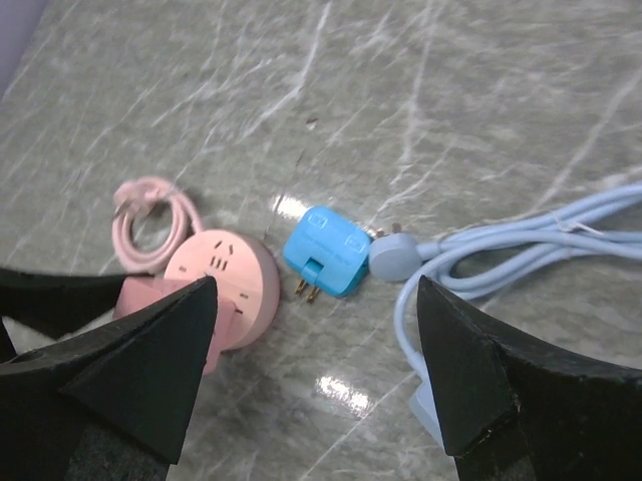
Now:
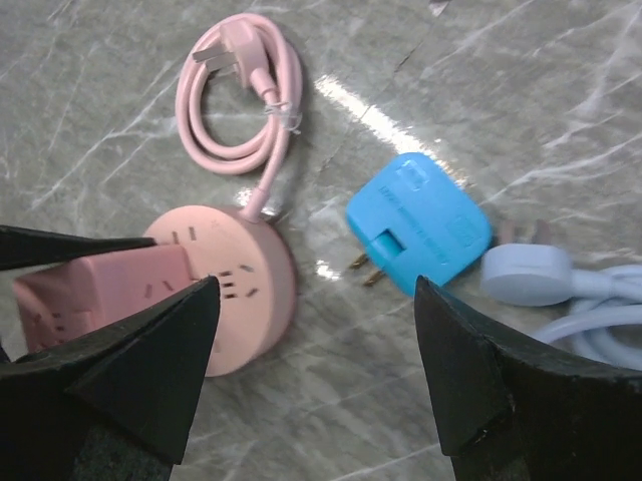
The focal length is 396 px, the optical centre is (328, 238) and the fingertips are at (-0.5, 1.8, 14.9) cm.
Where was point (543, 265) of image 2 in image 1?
[396, 244]
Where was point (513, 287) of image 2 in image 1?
[387, 264]
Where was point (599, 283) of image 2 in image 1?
[431, 246]
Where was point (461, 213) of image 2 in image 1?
[351, 232]
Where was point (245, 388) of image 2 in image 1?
[242, 409]
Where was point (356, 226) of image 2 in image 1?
[291, 263]
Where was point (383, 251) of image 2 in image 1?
[311, 271]
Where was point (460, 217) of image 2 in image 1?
[351, 235]
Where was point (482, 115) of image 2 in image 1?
[351, 177]
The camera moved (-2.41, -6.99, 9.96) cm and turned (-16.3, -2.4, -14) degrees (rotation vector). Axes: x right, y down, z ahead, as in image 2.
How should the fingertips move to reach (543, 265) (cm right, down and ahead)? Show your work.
Same point in image 1: (396, 244)
Lens distortion: small
Without the rotation = (396, 244) rotated by (16.3, 2.4, 14) degrees = (426, 149)
Shift in x = 426 - 543 = -117 px
Pixels from centre = 426 - 328 = 98 px
Depth = (focal length * move right - pixels from centre * move ahead) / shift = (396 * (-2.41) - 98 * 9.96) / (-117) = (-954.36 - 976.08) / (-117) = -1930.44 / (-117) = 16.5 cm
Right of the camera = (x - centre x) * depth / focal length = (543 - 328) * 16.5 / 396 = 9.0 cm
Down from the camera = (y - centre y) * depth / focal length = (265 - 238) * 16.5 / 396 = 1.1 cm
Offset = (right, down, depth) - fingertips = (9.0, 1.1, 16.5) - (-0.5, 1.8, 14.9) = (9.5, -0.7, 1.6) cm
Between the fingers? no
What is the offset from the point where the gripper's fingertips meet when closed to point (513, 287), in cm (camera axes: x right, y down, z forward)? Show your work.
Same point in image 1: (387, 264)
Lens distortion: small
Without the rotation = (387, 264) rotated by (16.3, 2.4, 14) degrees = (411, 167)
Shift in y = 167 - 287 = -120 px
Pixels from centre = 167 - 238 = -71 px
Depth = (focal length * move down - pixels from centre * move ahead) / shift = (396 * (-6.99) - (-71) * 9.96) / (-120) = (-2768.04 - (-707.16)) / (-120) = -2060.88 / (-120) = 17.2 cm
Right of the camera = (x - centre x) * depth / focal length = (513 - 328) * 17.2 / 396 = 8.0 cm
Down from the camera = (y - centre y) * depth / focal length = (287 - 238) * 17.2 / 396 = 2.1 cm
Offset = (right, down, depth) - fingertips = (8.0, 2.1, 17.2) - (-0.5, 1.8, 14.9) = (8.5, 0.3, 2.3) cm
Between the fingers? no
